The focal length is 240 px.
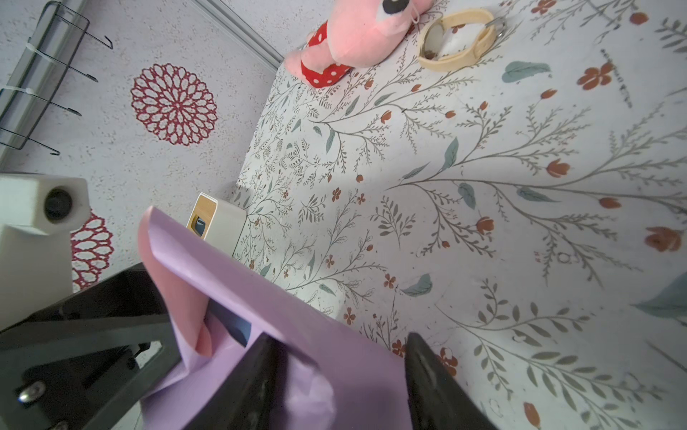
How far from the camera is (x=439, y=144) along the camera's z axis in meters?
0.220

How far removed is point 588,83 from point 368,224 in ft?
0.617

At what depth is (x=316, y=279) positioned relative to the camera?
0.283 meters

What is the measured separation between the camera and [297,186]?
37.9cm

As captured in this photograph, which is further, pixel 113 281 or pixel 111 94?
pixel 111 94

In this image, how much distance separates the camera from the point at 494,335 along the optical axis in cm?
15.1

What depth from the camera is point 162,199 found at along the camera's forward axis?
1.868ft

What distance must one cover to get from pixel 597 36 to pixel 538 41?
0.113ft

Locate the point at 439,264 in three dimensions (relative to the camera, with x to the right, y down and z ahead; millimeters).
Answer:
(77, 41, 187)

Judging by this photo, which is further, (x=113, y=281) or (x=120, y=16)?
(x=120, y=16)

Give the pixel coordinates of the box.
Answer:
[240,330]

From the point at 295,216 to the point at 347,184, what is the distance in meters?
0.106

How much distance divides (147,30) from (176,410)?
69.5 centimetres

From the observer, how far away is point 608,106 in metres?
0.146

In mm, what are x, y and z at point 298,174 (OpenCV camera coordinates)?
(-71, -53, 391)

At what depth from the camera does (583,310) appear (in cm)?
12.8

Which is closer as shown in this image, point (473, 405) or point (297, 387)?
point (473, 405)

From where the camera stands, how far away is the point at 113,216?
51.6 cm
